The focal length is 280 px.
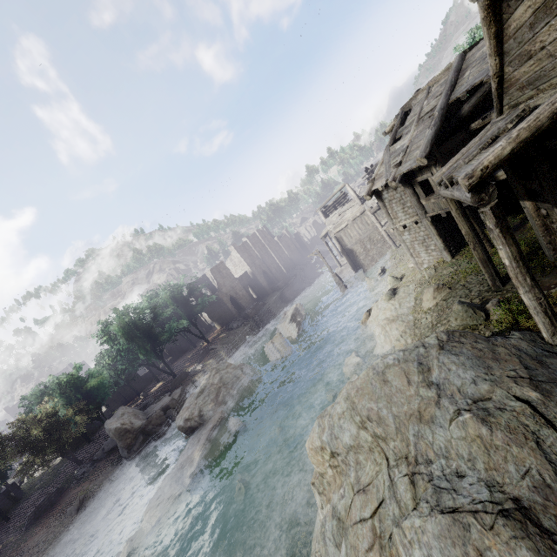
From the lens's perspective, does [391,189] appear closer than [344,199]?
Yes

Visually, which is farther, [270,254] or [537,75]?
[270,254]

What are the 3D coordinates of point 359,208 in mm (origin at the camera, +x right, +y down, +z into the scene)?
(9387, -8081, 32125)

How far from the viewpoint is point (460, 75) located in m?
13.5

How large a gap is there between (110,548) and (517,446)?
71.4ft

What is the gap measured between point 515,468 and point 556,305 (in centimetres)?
650

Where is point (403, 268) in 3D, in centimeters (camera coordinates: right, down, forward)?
(1001, -80, 2231)

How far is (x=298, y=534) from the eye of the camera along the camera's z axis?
33.1ft

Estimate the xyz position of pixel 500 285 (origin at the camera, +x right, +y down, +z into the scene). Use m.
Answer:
(8.71, 0.26, 10.91)

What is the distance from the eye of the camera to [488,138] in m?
7.65

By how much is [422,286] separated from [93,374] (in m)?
32.2

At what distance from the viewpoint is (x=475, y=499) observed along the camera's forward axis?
14.3 ft

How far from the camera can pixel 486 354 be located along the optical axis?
22.8 ft

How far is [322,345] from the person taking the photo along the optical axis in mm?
23016

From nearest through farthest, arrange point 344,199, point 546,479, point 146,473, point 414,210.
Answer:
1. point 546,479
2. point 414,210
3. point 146,473
4. point 344,199

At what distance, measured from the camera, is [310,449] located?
8.46 m

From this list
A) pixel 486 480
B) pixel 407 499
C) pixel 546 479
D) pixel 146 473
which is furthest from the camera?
pixel 146 473

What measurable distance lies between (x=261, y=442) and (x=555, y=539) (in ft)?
51.0

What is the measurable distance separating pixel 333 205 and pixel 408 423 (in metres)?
35.1

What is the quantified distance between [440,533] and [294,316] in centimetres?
2814

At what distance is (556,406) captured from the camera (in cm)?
514

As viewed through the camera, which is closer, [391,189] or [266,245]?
[391,189]

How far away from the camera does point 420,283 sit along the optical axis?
673 inches
